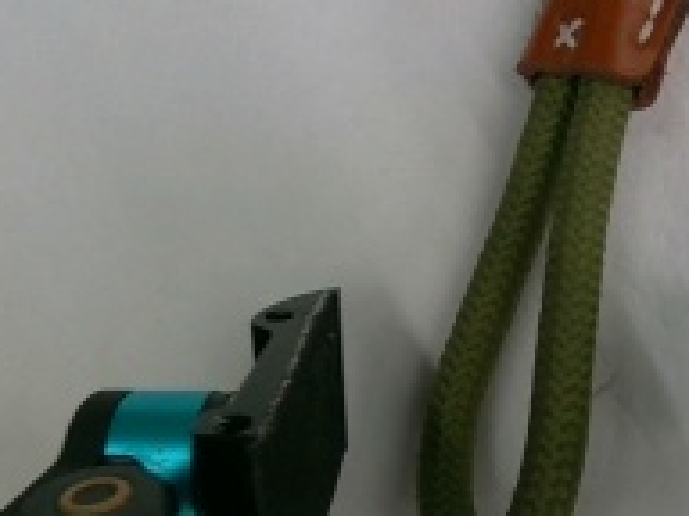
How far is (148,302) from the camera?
12.2 cm

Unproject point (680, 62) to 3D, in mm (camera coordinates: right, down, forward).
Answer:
(50, -29, 113)

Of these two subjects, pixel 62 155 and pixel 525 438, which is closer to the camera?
pixel 525 438

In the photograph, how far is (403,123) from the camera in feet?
0.39

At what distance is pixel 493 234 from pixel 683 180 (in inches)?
1.16

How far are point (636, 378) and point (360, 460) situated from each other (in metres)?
0.04

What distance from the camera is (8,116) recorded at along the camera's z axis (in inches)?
5.09

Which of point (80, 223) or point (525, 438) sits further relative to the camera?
point (80, 223)

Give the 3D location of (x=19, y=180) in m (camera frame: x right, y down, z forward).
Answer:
(-0.049, -0.011, 0.128)

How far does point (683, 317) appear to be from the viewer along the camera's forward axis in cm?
10.8

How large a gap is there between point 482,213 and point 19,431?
77 millimetres

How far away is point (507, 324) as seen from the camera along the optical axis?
111mm

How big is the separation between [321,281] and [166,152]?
0.03m

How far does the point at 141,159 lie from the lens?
0.410 ft

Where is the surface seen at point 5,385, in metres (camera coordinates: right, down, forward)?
(-0.051, 0.020, 0.124)

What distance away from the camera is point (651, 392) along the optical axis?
0.11 m

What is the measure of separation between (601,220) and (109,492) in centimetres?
6.9

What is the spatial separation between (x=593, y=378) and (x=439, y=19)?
59mm

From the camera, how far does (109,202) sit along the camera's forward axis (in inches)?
4.91

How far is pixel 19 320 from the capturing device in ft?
0.41

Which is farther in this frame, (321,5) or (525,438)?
(321,5)
